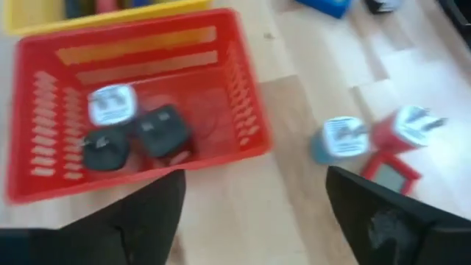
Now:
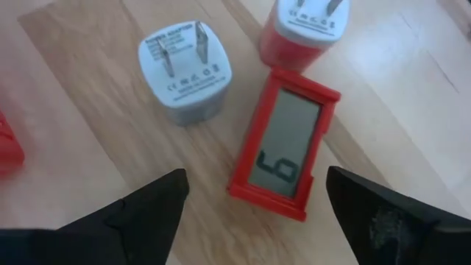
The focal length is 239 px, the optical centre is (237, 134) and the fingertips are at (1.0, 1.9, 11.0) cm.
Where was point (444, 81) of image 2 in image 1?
out of view
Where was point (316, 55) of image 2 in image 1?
[411, 150]
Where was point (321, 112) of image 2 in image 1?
[406, 183]
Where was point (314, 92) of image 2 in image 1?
[405, 169]
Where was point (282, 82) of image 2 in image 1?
[385, 159]
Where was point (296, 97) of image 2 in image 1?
[392, 169]
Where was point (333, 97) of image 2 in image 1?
[416, 176]
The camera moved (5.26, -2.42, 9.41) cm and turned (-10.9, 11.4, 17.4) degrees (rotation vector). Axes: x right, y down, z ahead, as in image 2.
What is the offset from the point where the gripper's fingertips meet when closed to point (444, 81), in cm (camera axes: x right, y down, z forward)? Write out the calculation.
Match in image 1: out of view, so can't triangulate
Depth by eye ≈ 14.2 cm
Right of the camera ≈ 12.5 cm
Down from the camera ≈ -3.2 cm
From the fingertips = (right, down, depth) - fingertips = (12.5, -3.2, 14.2) - (1.0, 1.9, 11.0) = (11.5, -5.1, 3.2) cm
Between the fingers? no
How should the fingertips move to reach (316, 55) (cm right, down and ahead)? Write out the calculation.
Match in image 1: (411, 150)
Lens distortion: small
Corrected for the turn = (411, 150) rotated by (10.9, -11.4, -17.4) degrees = (341, 64)
Disparity in x = 341 - 316 = 25 px
Pixels from centre = 341 - 237 = 104 px
Depth = (focal length × move right - pixels from centre × move ahead) / disparity = (239 × 5.26 - 104 × 9.41) / 25 = (1257.14 - 978.64) / 25 = 278.5 / 25 = 11.1 cm
Right of the camera = (x - centre x) × depth / focal length = (316 - 237) × 11.1 / 239 = 3.7 cm
Down from the camera = (y - centre y) × depth / focal length = (55 - 134) × 11.1 / 239 = -3.7 cm
From the fingertips = (right, down, depth) - fingertips = (3.7, -3.7, 11.1) - (1.0, 1.9, 11.0) = (2.7, -5.6, 0.1) cm
Between the fingers? no
